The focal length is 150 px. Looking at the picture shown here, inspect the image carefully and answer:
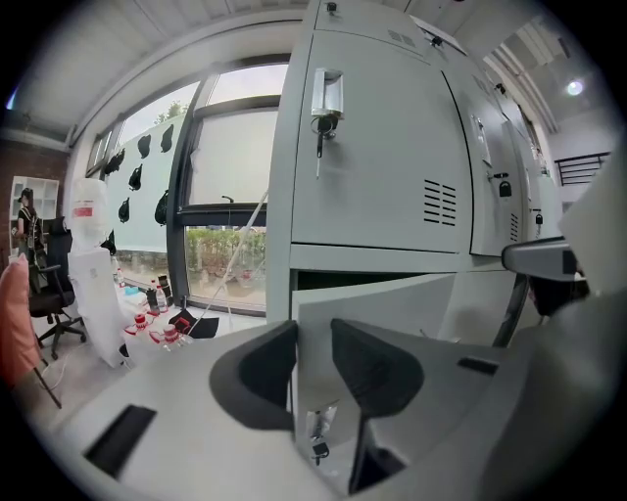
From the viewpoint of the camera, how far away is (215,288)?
99.5 centimetres

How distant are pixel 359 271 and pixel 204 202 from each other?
1123 mm

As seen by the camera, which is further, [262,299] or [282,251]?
[262,299]

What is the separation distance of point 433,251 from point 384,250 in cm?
8.3

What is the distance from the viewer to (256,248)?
102.7 centimetres

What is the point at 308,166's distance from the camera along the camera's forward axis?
0.527 ft

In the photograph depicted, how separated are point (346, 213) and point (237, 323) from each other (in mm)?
968

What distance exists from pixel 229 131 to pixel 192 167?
15.10 inches

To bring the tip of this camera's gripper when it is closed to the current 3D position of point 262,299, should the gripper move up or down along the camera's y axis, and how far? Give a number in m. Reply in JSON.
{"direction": "down", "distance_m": 0.329}

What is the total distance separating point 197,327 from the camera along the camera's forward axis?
664 mm

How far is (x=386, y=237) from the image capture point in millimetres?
173

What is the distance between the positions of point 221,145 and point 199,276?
998 mm

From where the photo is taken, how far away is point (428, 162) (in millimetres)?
161

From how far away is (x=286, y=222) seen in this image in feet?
0.549

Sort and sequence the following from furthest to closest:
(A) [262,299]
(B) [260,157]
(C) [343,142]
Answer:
(A) [262,299]
(B) [260,157]
(C) [343,142]

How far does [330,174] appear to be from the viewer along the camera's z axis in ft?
0.533

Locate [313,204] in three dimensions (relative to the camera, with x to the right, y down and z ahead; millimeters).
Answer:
(1, -53, 166)

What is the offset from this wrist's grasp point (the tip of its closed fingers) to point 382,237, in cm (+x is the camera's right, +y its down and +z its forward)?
(7.8, -6.8, 6.3)

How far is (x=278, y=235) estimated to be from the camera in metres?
0.169

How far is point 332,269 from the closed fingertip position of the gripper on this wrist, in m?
0.073

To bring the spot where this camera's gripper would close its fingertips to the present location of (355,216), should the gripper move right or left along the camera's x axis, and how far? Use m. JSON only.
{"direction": "right", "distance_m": 0.042}

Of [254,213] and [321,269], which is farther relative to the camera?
[254,213]

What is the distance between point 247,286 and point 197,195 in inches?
30.31

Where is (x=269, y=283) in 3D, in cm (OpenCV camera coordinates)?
(-5.3, 4.2, 17.4)

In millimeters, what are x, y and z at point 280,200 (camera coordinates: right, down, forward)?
(-37, -57, 164)

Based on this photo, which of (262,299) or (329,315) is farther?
(262,299)

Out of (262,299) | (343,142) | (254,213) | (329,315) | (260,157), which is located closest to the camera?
(329,315)
